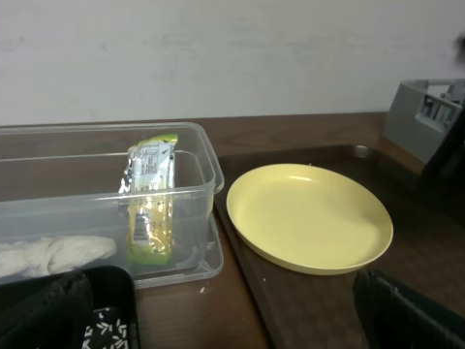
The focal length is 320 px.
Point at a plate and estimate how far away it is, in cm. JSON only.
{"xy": [312, 221], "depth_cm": 36.5}
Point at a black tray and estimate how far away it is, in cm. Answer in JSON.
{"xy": [437, 258], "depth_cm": 33.0}
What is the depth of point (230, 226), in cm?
34.8
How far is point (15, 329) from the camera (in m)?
0.06
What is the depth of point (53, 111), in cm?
55.5
